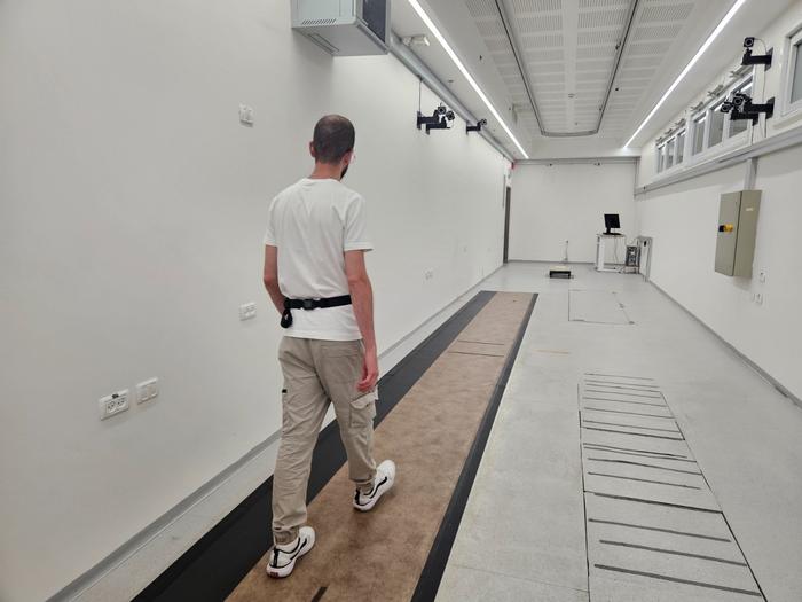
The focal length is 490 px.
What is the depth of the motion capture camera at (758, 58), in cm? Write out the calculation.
Edge pixels: (752, 36), (752, 66)
Real span ≈ 25.8 cm
Span in the image = 66 - 36 = 30 px
Depth = focal length * real span / span in the image = 490 * 25.8 / 30 = 421.4 cm
